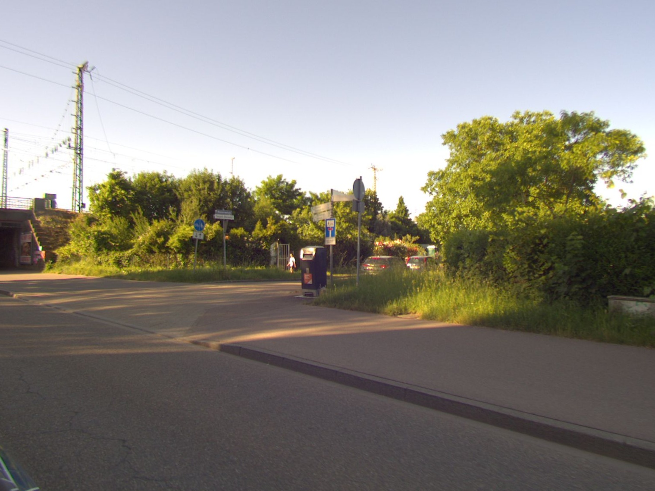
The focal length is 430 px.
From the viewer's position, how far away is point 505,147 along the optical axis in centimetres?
3555

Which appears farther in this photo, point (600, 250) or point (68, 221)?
point (68, 221)

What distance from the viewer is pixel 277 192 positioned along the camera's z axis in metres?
58.3

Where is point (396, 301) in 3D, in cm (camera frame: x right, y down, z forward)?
(166, 131, 1028)

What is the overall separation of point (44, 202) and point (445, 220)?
40.2 meters

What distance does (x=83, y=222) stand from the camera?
136ft

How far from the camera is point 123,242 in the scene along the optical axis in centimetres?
3672

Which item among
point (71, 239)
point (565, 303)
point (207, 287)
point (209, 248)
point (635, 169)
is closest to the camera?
point (565, 303)

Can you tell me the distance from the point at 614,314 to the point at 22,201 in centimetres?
4800

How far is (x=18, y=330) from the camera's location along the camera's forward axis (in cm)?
923

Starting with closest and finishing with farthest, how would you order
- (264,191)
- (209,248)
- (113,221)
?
(209,248)
(113,221)
(264,191)

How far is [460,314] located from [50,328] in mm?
8898

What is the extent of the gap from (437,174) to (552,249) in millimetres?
31114

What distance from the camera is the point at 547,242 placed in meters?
9.18

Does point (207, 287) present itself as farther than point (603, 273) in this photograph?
Yes

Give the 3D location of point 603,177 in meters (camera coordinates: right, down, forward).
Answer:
(6.33, -1.51, 9.72)

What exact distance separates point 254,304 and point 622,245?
929 cm

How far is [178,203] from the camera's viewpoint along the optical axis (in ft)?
144

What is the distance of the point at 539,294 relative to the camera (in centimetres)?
881

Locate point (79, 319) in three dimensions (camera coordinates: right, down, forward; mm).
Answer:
(-6425, 1855, 11321)

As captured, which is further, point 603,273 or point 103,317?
point 103,317

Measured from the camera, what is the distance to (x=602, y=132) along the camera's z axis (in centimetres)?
1008

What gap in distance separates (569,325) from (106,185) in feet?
143
